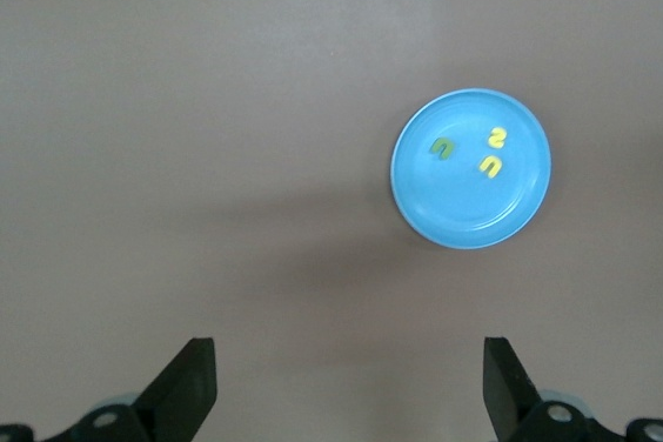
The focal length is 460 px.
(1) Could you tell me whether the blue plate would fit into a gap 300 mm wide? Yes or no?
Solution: Yes
